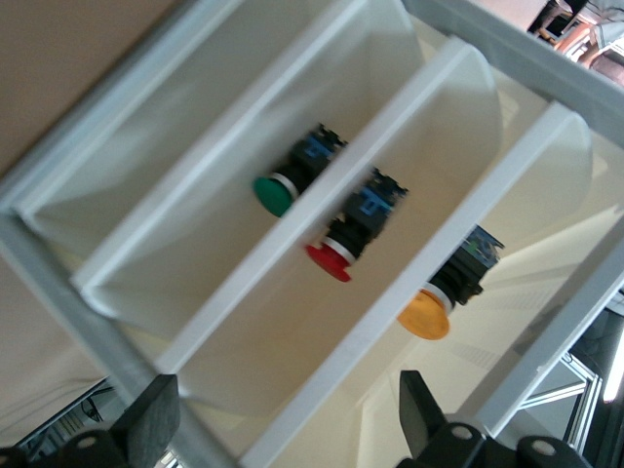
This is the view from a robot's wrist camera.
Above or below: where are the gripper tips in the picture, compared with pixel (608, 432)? above
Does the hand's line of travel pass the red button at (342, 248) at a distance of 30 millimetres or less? no
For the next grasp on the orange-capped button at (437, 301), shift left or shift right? right
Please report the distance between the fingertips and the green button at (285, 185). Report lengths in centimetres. 16.1
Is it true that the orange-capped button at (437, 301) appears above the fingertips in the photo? yes
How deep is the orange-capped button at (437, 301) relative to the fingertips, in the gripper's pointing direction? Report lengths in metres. 0.056
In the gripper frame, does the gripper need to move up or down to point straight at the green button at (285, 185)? up
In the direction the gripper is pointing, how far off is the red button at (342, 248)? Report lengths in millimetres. 103
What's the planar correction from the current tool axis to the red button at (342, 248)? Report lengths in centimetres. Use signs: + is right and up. 2.9, 4.6
